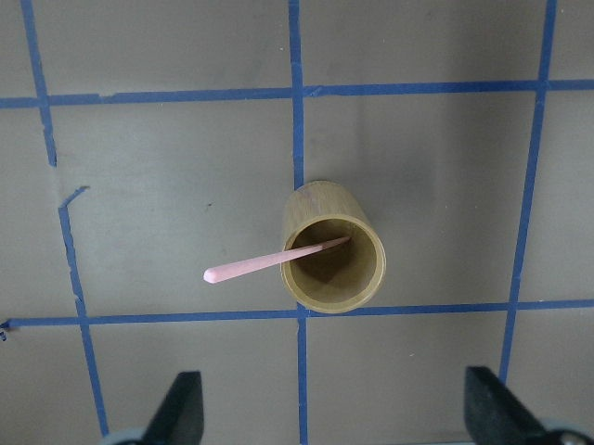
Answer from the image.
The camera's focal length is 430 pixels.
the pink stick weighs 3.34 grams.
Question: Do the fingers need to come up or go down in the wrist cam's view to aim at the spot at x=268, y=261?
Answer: up

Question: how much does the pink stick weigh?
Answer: it weighs 3.34 grams.

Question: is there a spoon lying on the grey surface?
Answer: no, there's no spoon there.

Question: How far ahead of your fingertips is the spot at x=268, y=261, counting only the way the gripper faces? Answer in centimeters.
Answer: around 13.1 cm

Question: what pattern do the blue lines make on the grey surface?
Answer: a grid

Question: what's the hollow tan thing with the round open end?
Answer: a bamboo-like cup or tube

